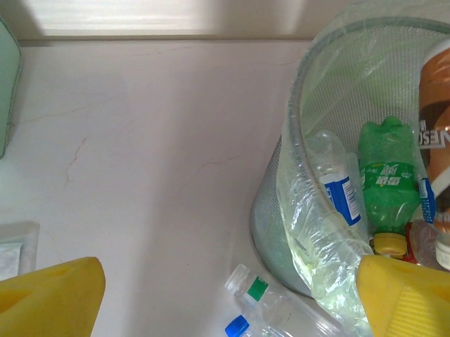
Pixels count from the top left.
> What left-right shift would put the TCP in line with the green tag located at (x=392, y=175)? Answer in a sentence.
The sideways correction needed to align the end effector with the green tag located at (x=392, y=175) is 177 millimeters right.
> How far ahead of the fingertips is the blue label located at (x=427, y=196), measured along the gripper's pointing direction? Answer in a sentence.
Depth-wise, along the approach, the blue label located at (x=427, y=196) lies in front of the fingers by 166 millimeters.
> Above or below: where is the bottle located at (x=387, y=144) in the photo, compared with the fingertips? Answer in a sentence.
In the photo, the bottle located at (x=387, y=144) is above the fingertips.
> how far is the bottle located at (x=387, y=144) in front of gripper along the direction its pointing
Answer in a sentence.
The remaining forward travel before the fingers are even with the bottle located at (x=387, y=144) is 233 millimeters.
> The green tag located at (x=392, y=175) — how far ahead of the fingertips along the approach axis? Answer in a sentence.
Along where the gripper points, the separation between its tips and the green tag located at (x=392, y=175) is 195 millimeters.
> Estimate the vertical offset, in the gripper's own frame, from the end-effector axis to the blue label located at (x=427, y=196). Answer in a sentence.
For the arm to point straight at the blue label located at (x=427, y=196), its up/down shift in the gripper frame is 72 millimeters down.
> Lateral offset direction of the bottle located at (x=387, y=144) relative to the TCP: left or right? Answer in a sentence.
The bottle located at (x=387, y=144) lies to the gripper's right.
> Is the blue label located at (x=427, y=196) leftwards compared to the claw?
No.
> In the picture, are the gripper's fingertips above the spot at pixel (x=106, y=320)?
Yes.
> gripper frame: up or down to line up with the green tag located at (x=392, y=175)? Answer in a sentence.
In the gripper's own frame, the vertical direction toward the green tag located at (x=392, y=175) is down.
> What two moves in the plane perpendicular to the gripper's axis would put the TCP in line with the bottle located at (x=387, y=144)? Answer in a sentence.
The alignment correction needed for the bottle located at (x=387, y=144) in gripper coordinates is 185 millimeters right and 42 millimeters down.
